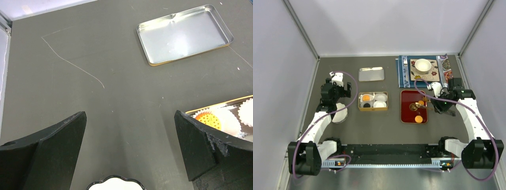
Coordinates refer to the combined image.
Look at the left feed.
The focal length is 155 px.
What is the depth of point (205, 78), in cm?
31.8
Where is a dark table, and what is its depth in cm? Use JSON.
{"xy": [99, 118], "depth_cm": 31.4}
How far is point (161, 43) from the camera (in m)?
0.36
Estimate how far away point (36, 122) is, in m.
0.33
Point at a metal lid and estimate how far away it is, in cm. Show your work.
Position in the image: (183, 35)
Edges: (142, 46), (224, 22)
Span in pixels = √((224 - 142)² + (46 - 22)²) = 85 px
Actual span ≈ 20.0 cm
Distance = focal length × actual span / span in pixels = 155 × 20.0 / 85 = 36.5 cm
